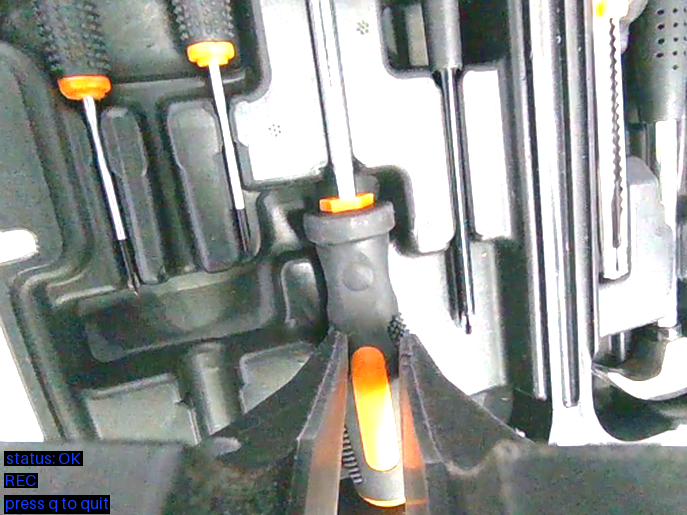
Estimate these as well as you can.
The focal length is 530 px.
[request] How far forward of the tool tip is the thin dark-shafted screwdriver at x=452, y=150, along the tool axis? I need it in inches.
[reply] 2
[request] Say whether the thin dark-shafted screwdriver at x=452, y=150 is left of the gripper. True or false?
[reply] False.
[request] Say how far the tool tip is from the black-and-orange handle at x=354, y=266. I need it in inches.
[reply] 1
